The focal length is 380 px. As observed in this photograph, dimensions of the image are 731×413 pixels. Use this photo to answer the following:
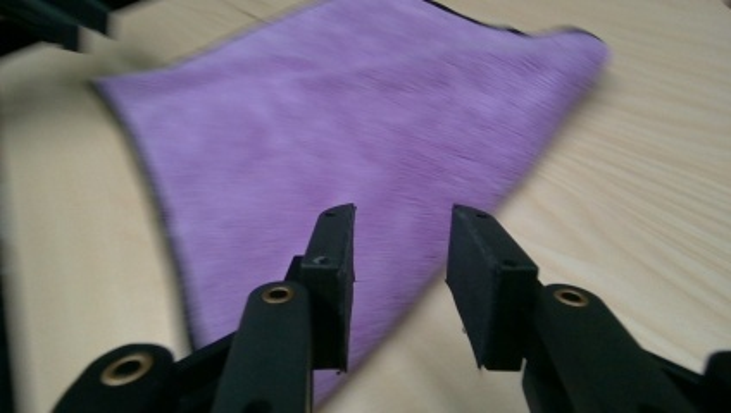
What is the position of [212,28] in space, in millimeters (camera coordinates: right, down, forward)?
(-155, -182, 381)

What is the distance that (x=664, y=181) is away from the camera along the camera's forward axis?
0.615ft

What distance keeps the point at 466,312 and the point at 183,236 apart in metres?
0.176

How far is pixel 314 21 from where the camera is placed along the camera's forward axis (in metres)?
0.354

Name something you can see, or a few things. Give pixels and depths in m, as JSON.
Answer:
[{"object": "towel", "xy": [345, 129], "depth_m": 0.248}]

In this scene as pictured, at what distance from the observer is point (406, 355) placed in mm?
155

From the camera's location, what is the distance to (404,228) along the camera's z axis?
19.2cm

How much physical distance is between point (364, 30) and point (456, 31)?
3.11 inches

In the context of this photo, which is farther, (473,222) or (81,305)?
(81,305)

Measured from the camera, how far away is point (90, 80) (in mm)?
353

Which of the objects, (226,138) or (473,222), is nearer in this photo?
(473,222)

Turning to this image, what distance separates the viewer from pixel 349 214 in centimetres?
10.0

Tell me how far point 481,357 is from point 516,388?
3.30 inches

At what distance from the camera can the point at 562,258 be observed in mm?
171

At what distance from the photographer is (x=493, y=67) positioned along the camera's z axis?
267 mm

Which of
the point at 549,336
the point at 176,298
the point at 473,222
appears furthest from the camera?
the point at 176,298

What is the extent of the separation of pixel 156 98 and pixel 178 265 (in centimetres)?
18.2

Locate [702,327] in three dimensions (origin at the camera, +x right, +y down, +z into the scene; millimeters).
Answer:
(131, 47, 145)
